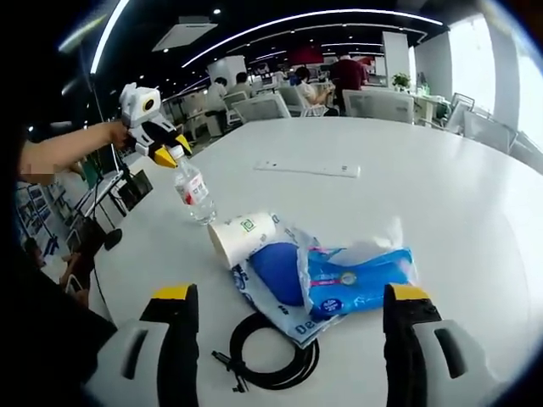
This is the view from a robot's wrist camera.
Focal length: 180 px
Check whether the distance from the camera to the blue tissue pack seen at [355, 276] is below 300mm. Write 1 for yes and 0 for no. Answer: 1
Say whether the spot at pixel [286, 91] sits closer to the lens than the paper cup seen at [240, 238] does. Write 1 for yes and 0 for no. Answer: 0
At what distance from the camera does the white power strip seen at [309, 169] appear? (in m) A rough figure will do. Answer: 0.47m
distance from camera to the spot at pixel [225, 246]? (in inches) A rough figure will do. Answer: 8in
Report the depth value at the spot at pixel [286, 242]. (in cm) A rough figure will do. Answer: 28cm
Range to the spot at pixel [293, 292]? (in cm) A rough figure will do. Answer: 20cm
